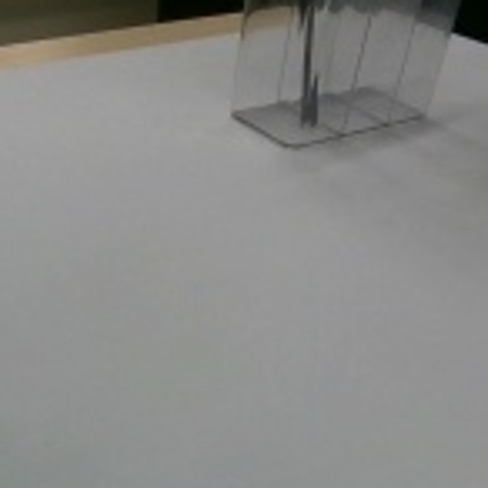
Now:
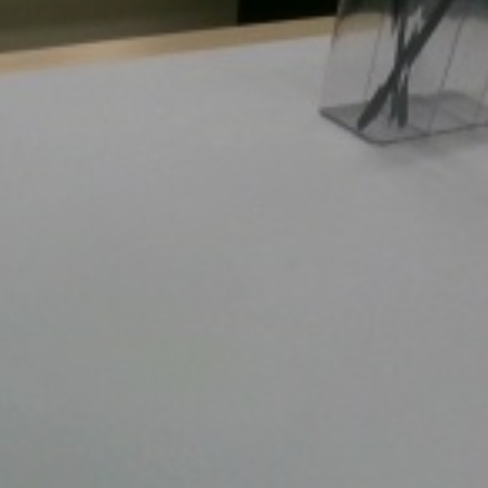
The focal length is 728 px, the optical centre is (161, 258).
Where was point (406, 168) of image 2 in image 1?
[321, 172]
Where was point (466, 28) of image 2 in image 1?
[375, 23]
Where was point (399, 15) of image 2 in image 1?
[306, 13]
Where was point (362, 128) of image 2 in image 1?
[275, 131]
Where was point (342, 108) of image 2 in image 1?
[255, 111]
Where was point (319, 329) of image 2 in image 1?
[231, 358]
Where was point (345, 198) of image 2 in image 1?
[259, 208]
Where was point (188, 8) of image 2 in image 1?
[108, 3]
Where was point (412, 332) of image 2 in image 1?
[330, 355]
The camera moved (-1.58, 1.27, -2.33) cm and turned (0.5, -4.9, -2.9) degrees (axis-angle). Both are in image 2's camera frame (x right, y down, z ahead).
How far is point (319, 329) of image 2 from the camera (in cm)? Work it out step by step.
Match in image 1: (231, 358)
Lens distortion: small
Corrected for the turn = (231, 358) rotated by (-0.5, 4.9, 2.9) degrees = (289, 371)
Disparity in y = 371 − 329 = 42 px
Pixels from centre = 371 − 258 = 113 px
Depth = (focal length × move down − pixels from centre × move ahead) / disparity = (728 × 1.27 − 113 × (-2.33)) / 42 = (924.56 − (-263.29)) / 42 = 1187.85 / 42 = 28.3 cm
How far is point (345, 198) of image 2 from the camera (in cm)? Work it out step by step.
Match in image 1: (259, 208)
Lens distortion: small
Corrected for the turn = (259, 208) rotated by (-0.5, 4.9, 2.9) degrees = (325, 220)
Disparity in y = 220 − 198 = 22 px
Pixels from centre = 220 − 258 = -38 px
Depth = (focal length × move down − pixels from centre × move ahead) / disparity = (728 × 1.27 − (-38) × (-2.33)) / 22 = (924.56 − 88.54) / 22 = 836.02 / 22 = 38.0 cm
